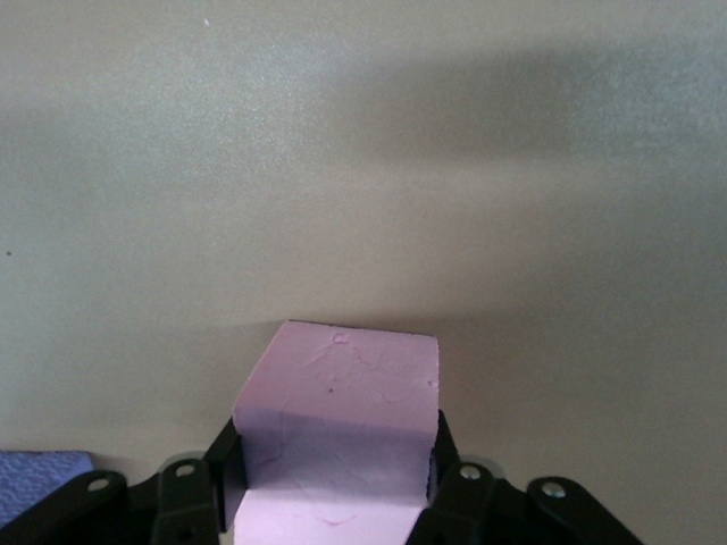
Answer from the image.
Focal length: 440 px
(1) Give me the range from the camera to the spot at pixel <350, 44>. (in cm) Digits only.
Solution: 14.7
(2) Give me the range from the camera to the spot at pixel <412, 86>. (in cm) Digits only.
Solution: 15.0
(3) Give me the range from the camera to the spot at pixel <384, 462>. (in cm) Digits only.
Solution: 13.2
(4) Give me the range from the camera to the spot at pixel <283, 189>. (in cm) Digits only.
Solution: 16.6
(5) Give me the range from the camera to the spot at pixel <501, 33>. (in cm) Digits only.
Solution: 14.1
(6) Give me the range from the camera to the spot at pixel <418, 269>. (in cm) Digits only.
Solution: 17.2
